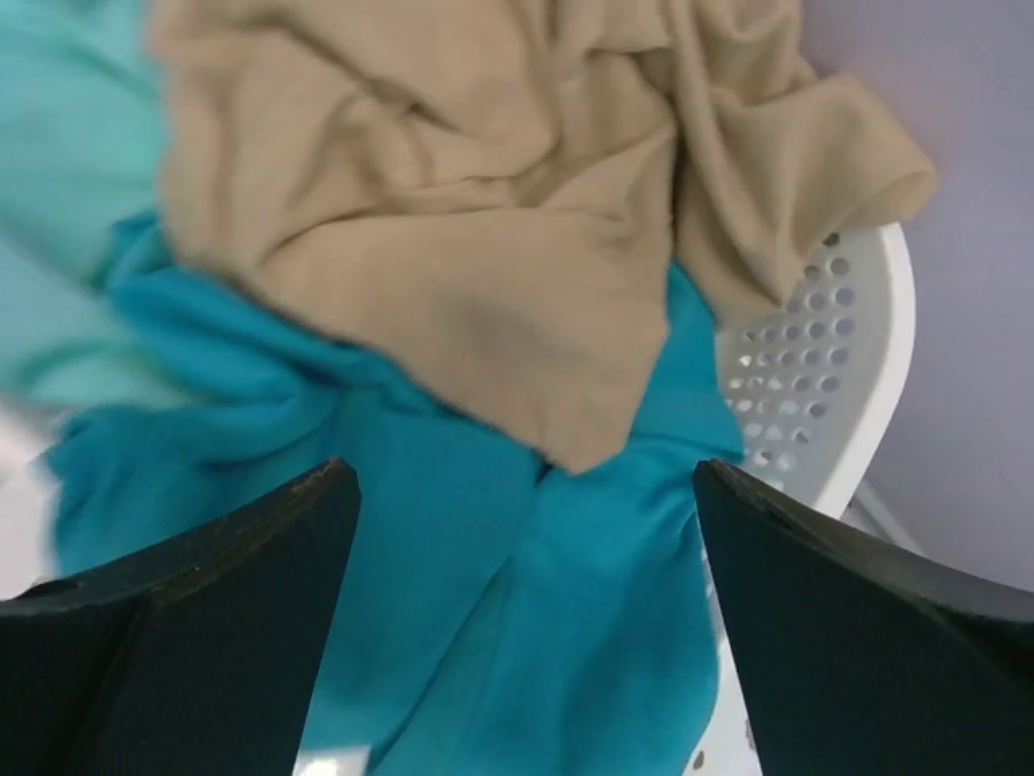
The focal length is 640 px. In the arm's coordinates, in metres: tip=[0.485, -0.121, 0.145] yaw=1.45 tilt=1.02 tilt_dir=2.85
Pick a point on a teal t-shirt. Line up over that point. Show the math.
Teal t-shirt: at (487, 552)
Spot straight below the gripper: (480, 474)
Gap right in the image ≈ 0.002 m
Gap up in the image ≈ -0.024 m
Image right, in the arm's axes = (cos(yaw), sin(yaw)) = (cos(1.45), sin(1.45)) = (0.121, 0.993)
Image up, in the arm's axes = (-sin(yaw), cos(yaw)) = (-0.993, 0.121)
Move = gap right × image right + gap up × image up = 0.002 × (0.121, 0.993) + (-0.024) × (-0.993, 0.121) = (0.024, -0.001) m
Target = tip + move = (0.485, -0.121) + (0.024, -0.001) = (0.509, -0.122) m
Length of the move = √(0.024² + (-0.001)²) = 0.024 m
Already lined up (within 0.02 m)? 0.024 ≥ 0.02, so no
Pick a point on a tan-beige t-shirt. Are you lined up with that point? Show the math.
Tan-beige t-shirt: at (470, 212)
Spot straight below the gripper: (480, 474)
Gap right in the image ≈ -0.006 m
Gap up in the image ≈ 0.080 m
Image right, in the arm's axes = (cos(yaw), sin(yaw)) = (cos(1.45), sin(1.45)) = (0.121, 0.993)
Image up, in the arm's axes = (-sin(yaw), cos(yaw)) = (-0.993, 0.121)
Move = gap right × image right + gap up × image up = -0.006 × (0.121, 0.993) + 0.080 × (-0.993, 0.121) = (-0.080, 0.004) m
Target = tip + move = (0.485, -0.121) + (-0.080, 0.004) = (0.405, -0.117) m
Length of the move = √((-0.080)² + 0.004²) = 0.080 m
Lined up (within 0.02 m)? 0.080 ≥ 0.02, so no
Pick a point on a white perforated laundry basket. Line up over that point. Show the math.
White perforated laundry basket: at (824, 372)
Spot straight below the gripper: (480, 474)
Gap right in the image ≈ 0.137 m
Gap up in the image ≈ 0.040 m
Image right, in the arm's axes = (cos(yaw), sin(yaw)) = (cos(1.45), sin(1.45)) = (0.121, 0.993)
Image up, in the arm's axes = (-sin(yaw), cos(yaw)) = (-0.993, 0.121)
Move = gap right × image right + gap up × image up = 0.137 × (0.121, 0.993) + 0.040 × (-0.993, 0.121) = (-0.023, 0.141) m
Target = tip + move = (0.485, -0.121) + (-0.023, 0.141) = (0.462, 0.020) m
Length of the move = √((-0.023)² + 0.141²) = 0.143 m
Already lined up (within 0.02 m)? 0.143 ≥ 0.02, so no
